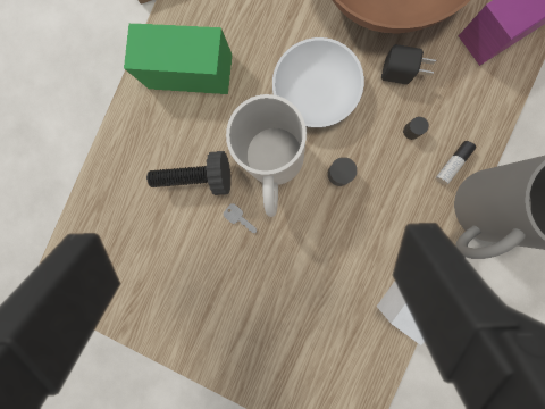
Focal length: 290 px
To grab the cap located at x=416, y=127, do I steer left or right?
Answer:
right
How far do I shift left or right to line up with the bolt located at x=196, y=175 (cm)?
Answer:
left: 7.5 centimetres
how much further does the gripper need to advance to be level with the cap located at x=416, y=127
Answer in cm.
Answer:
about 23.2 centimetres
What direction, left or right, puts the gripper in line with the key located at x=237, y=217?
Answer:
left
Give the lateral move that would center the gripper on the battery located at x=455, y=163. Answer in cm.
Answer:
right: 20.4 centimetres
To center the gripper on the bowl located at x=319, y=81, go left or right?
Answer:
right
How far ahead of the fingertips, along the gripper's axis, is the battery located at x=455, y=163 (cm)?
Answer:
about 21.3 centimetres
State the distance between the gripper fingertips and the mug located at x=268, y=142. Answer in cm.
Answer:
about 26.0 centimetres
